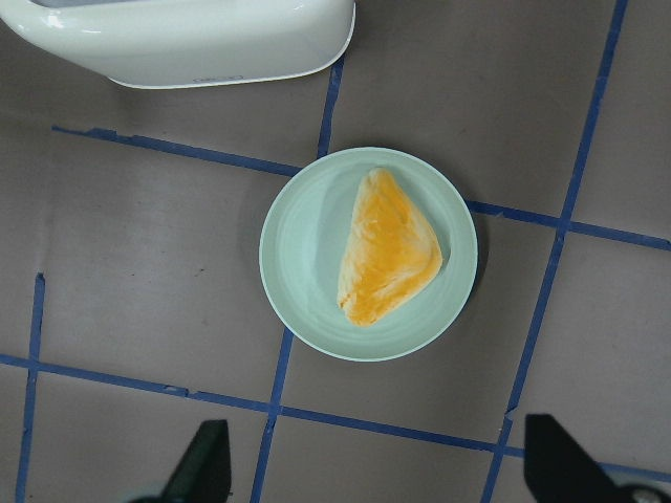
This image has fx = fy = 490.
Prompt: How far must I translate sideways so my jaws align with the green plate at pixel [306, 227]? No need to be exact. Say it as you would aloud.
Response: four centimetres to the left

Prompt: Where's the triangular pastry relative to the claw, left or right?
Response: right

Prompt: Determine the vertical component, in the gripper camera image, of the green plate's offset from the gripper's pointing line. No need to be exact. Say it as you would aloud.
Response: five centimetres up

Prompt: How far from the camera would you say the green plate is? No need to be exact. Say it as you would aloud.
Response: forty-six centimetres

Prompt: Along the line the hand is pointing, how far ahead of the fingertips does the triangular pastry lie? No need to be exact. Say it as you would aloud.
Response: twenty-six centimetres

